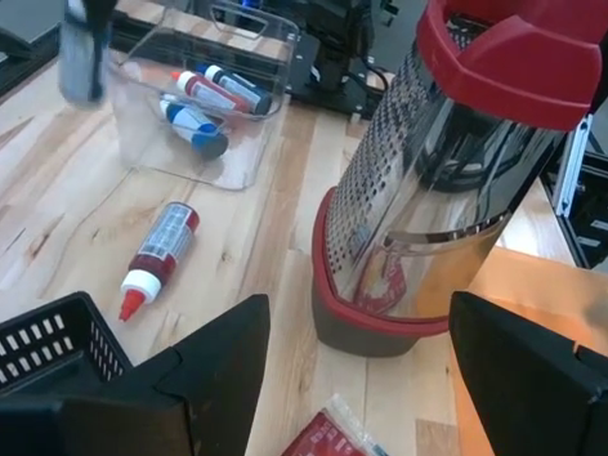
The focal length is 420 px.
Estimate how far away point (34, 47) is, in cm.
52.5
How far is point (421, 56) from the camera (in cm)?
23.3
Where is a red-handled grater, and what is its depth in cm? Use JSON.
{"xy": [488, 95], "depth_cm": 19.5}
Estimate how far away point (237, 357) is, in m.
0.077
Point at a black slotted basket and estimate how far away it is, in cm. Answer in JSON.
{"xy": [50, 352], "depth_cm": 28.9}
